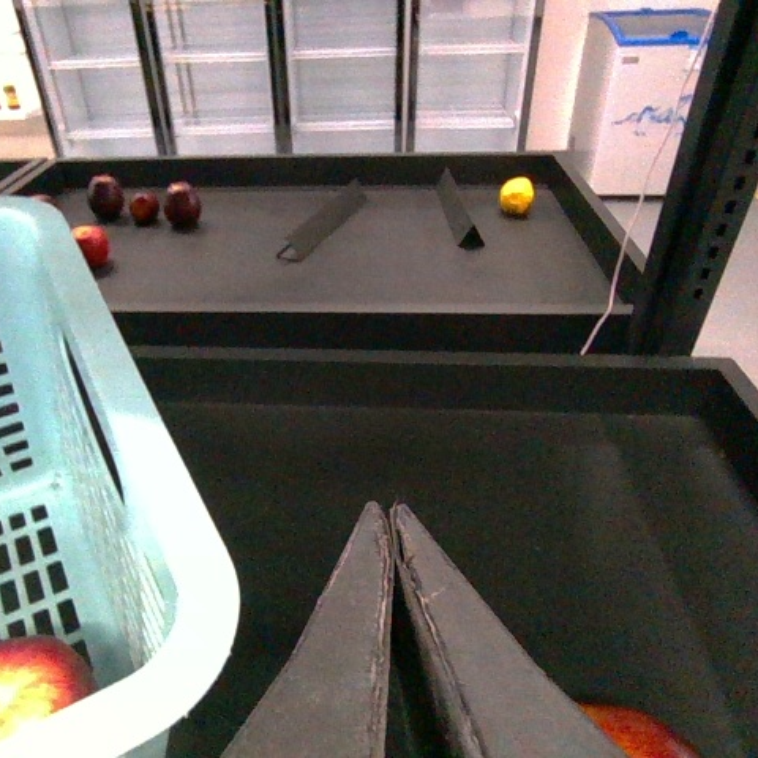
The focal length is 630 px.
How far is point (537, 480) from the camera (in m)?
0.68
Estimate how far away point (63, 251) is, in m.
0.29
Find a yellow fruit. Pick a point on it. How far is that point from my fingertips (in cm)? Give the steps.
Where the fingertips would meet: pixel (384, 528), depth ~ 10.0 cm
Yellow fruit: pixel (518, 195), depth ~ 124.0 cm
Forward = object depth - fingertip depth = 124.0 - 10.0 = 114.0 cm
Right of the fingertips ~ 35.5 cm
Down from the fingertips ~ -40.2 cm
Straight-line distance = sqrt(forward**2 + right**2 + down**2) = sqrt(114.0**2 + 35.5**2 + (-40.2)**2) = 126.0 cm
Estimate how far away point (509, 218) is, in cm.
124.6
